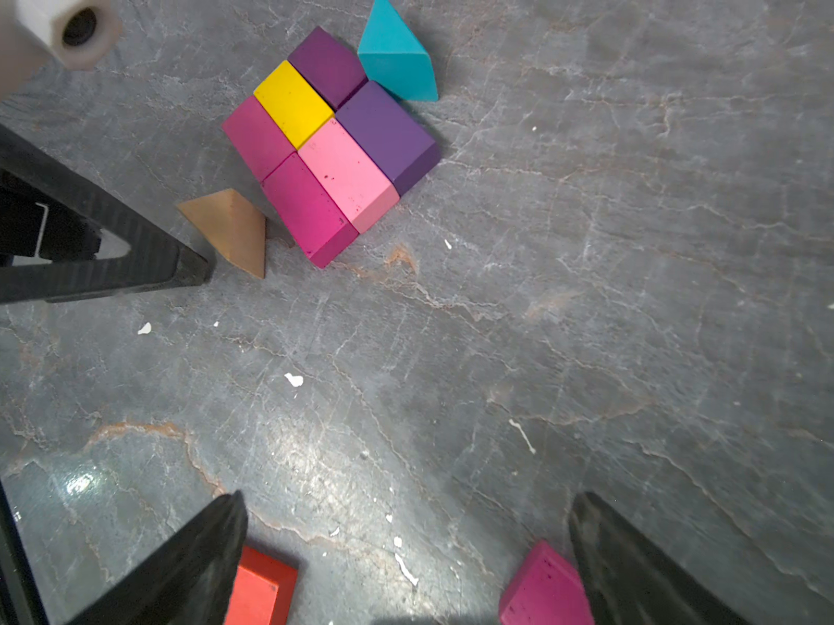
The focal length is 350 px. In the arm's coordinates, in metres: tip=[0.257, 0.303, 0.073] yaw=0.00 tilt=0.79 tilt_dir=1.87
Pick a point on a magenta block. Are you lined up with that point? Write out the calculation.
Magenta block: pixel (547, 588)
Spot straight below the gripper: (451, 477)
Error right in the picture: about 0.036 m
Error up in the picture: about -0.031 m
Picture right, in the arm's axes = (cos(yaw), sin(yaw)) = (cos(0.00), sin(0.00)) = (1.000, 0.000)
Picture up, in the arm's axes = (-sin(yaw), cos(yaw)) = (0.000, 1.000)
Move = error right * picture right + error up * picture up = 0.036 * (1.000, 0.000) + (-0.031) * (0.000, 1.000) = (0.036, -0.031) m
Goal = tip + move = (0.257, 0.303) + (0.036, -0.031) = (0.293, 0.272) m
Length of the move = sqrt(0.036^2 + (-0.031)^2) = 0.048 m
Lined up (within 0.02 m)? 0.048 >= 0.02, so no
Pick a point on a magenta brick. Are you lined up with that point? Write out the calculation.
Magenta brick: pixel (309, 208)
Spot straight below the gripper: (451, 477)
Error right in the picture: about -0.072 m
Error up in the picture: about 0.125 m
Picture right, in the arm's axes = (cos(yaw), sin(yaw)) = (cos(0.00), sin(0.00)) = (1.000, 0.000)
Picture up, in the arm's axes = (-sin(yaw), cos(yaw)) = (0.000, 1.000)
Move = error right * picture right + error up * picture up = -0.072 * (1.000, 0.000) + 0.125 * (0.000, 1.000) = (-0.072, 0.125) m
Goal = tip + move = (0.257, 0.303) + (-0.072, 0.125) = (0.185, 0.428) m
Length of the move = sqrt((-0.072)^2 + 0.125^2) = 0.144 m
Lined up (within 0.02 m)? 0.144 >= 0.02, so no
